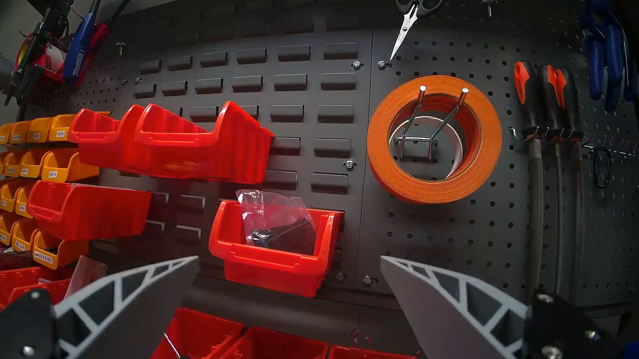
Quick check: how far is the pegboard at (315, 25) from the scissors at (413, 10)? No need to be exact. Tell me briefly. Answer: 154 millimeters or so.
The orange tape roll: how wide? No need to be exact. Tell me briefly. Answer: About 117 millimeters, judging by the image.
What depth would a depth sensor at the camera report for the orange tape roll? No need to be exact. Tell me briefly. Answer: 213 millimeters or so.
